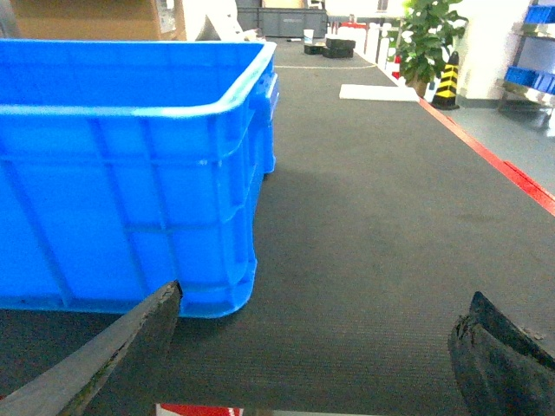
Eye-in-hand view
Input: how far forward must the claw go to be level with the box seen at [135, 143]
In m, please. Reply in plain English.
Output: Measured along the approach axis, the fingertips are short of the box seen at [135, 143] by 0.113 meters.
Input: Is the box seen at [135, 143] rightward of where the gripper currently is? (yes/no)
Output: No.
